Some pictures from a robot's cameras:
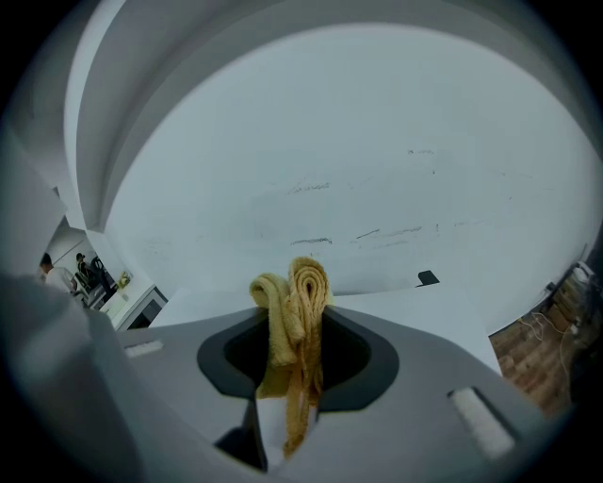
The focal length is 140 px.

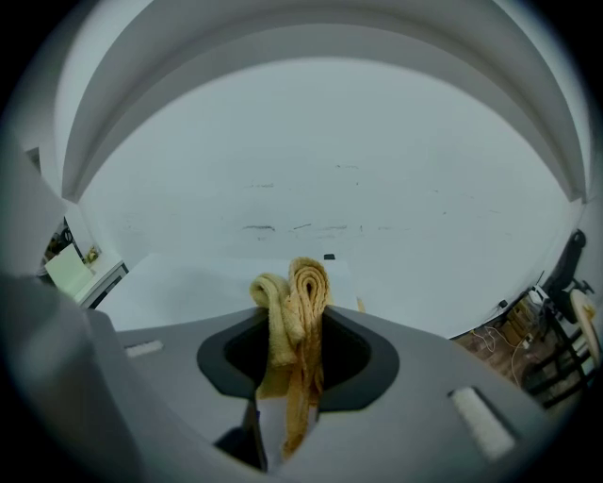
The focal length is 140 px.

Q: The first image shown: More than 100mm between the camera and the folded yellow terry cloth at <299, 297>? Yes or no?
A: No
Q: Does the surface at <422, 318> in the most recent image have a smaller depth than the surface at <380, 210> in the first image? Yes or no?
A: No
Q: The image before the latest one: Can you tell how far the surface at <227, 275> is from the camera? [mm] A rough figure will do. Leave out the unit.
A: 383
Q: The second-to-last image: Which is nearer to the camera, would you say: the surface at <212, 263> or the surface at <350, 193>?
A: surface at <350, 193>
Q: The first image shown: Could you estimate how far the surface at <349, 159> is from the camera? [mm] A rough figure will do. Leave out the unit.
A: 186
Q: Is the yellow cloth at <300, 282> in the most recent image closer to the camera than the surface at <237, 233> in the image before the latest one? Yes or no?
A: Yes
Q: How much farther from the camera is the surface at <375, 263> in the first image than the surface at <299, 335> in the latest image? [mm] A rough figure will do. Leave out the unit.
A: 183
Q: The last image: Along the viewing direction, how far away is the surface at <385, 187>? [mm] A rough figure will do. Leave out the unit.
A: 257
